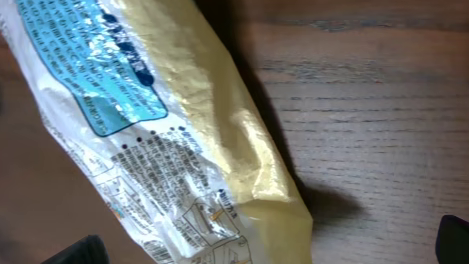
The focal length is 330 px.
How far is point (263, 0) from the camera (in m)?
0.130
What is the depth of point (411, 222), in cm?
15.7
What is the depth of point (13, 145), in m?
0.250
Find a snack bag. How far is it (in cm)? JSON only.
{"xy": [149, 112], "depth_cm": 12.6}
